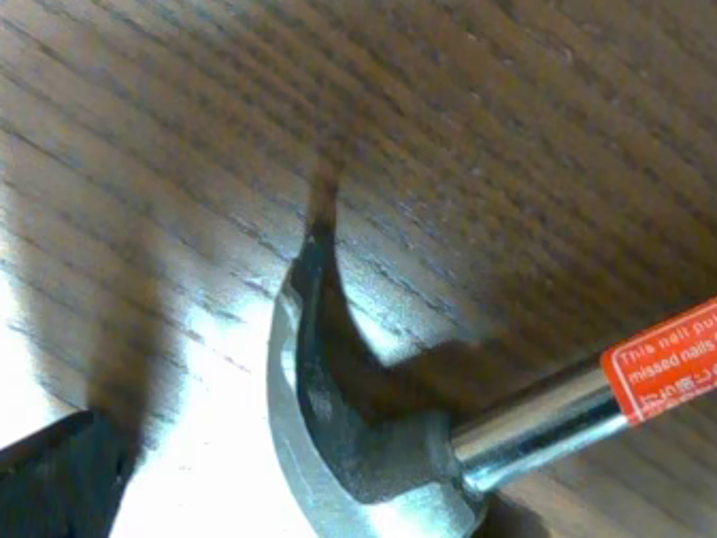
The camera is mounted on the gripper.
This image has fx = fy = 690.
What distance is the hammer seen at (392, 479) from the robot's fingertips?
The separation between the fingertips and the hammer seen at (392, 479) measures 0.5 in.
